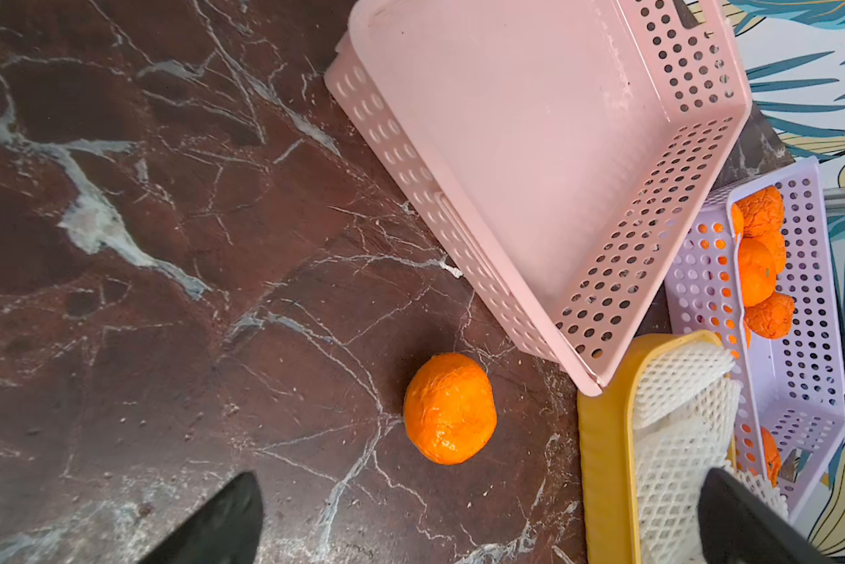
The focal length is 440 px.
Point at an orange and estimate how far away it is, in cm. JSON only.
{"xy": [452, 416], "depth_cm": 27.0}
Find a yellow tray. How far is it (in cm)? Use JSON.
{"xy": [605, 410], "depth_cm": 35.6}
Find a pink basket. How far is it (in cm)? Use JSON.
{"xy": [548, 114], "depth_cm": 38.3}
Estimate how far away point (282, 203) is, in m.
0.256
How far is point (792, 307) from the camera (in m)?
0.559
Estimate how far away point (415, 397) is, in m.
0.271
